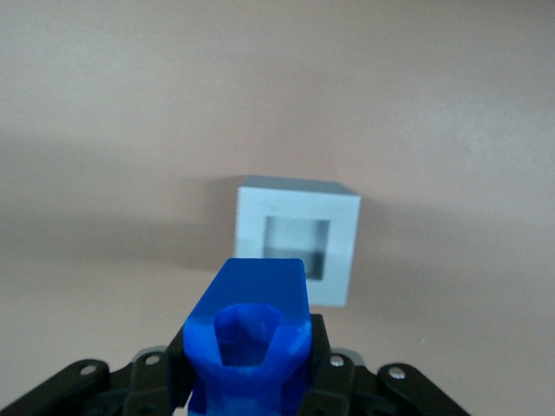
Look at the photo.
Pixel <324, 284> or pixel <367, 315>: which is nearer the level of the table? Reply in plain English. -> Of pixel <324, 284> and pixel <367, 315>, pixel <367, 315> is lower.
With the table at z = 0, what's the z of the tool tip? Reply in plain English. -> The tool tip's height over the table is 18.1cm.
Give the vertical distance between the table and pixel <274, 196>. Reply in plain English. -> Relative to the table, the height of pixel <274, 196> is 7.7cm.
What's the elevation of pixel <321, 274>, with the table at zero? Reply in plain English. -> Pixel <321, 274> is 7.3cm above the table.
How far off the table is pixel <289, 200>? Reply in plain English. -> Pixel <289, 200> is 7.7cm above the table.
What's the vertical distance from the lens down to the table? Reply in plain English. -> The lens's height over the table is 32.2cm.
